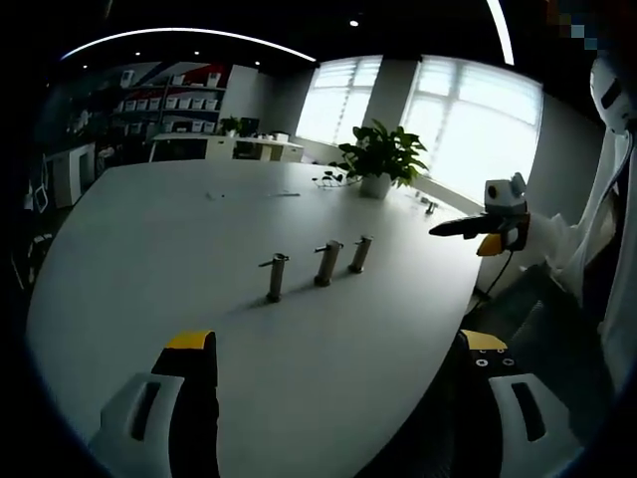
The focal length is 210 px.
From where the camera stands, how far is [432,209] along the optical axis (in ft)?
3.437

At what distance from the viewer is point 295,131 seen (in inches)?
159.84

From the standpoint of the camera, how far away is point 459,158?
1984 millimetres

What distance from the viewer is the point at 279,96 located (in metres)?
4.295

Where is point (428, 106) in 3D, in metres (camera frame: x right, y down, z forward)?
(1.252, -1.770, 2.081)

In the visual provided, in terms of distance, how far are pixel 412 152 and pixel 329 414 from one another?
0.968 m

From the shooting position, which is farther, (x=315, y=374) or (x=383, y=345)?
(x=383, y=345)

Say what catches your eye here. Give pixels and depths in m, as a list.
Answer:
- potted plant (378, 159): 0.832 m

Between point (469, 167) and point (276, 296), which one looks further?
point (469, 167)

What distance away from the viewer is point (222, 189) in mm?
542

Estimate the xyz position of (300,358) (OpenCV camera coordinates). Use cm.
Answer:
(-3.2, 11.7, 18.8)

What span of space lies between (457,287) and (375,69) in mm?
3646

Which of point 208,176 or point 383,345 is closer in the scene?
point 383,345

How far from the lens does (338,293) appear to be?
0.979 ft

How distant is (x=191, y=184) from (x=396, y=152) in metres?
0.809

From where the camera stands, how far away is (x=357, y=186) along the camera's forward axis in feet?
3.550

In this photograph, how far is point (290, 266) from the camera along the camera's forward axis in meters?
0.323

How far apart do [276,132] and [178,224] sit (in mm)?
4000
